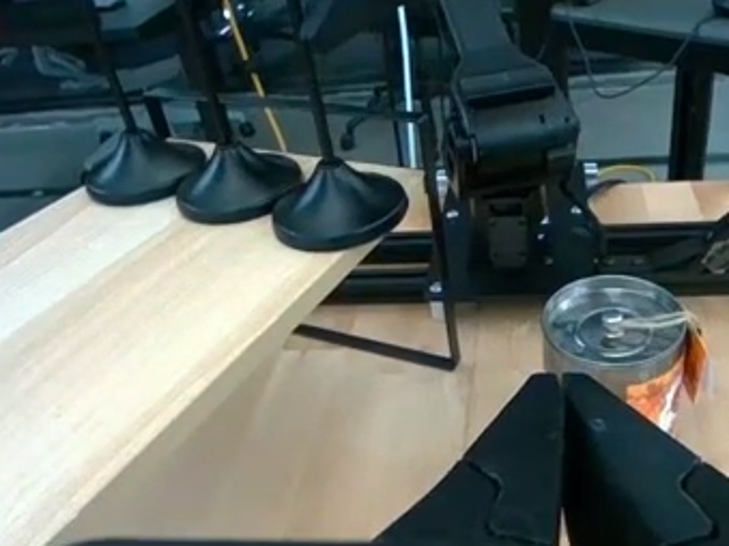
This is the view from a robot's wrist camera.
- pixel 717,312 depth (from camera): 45.8 centimetres
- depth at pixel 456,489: 6.7 centimetres
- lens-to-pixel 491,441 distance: 7.8 centimetres
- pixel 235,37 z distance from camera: 207.6 centimetres
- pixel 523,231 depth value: 48.6 centimetres
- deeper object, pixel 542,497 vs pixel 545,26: Pixel 545,26
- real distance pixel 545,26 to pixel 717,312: 60.9 centimetres
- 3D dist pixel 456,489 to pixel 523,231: 43.5 centimetres
